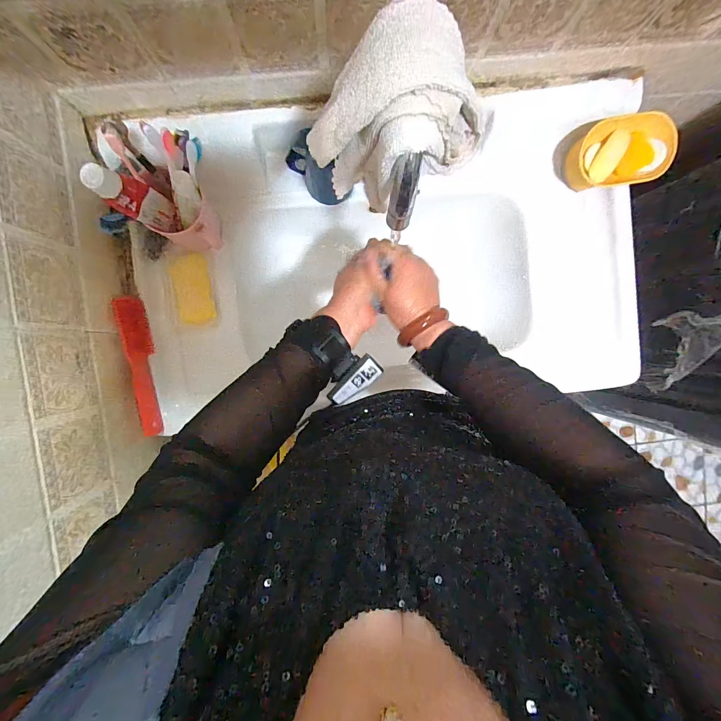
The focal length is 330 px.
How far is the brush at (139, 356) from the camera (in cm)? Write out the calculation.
Edges: (124, 295), (160, 435)
Actual size across the line of sight ≈ 21.5 cm
Size in the image = √((160 − 124)² + (435 − 295)²) = 145 px
Depth = focal length × actual size ÷ size in the image = 330 × 21.5 ÷ 145 = 48.9 cm
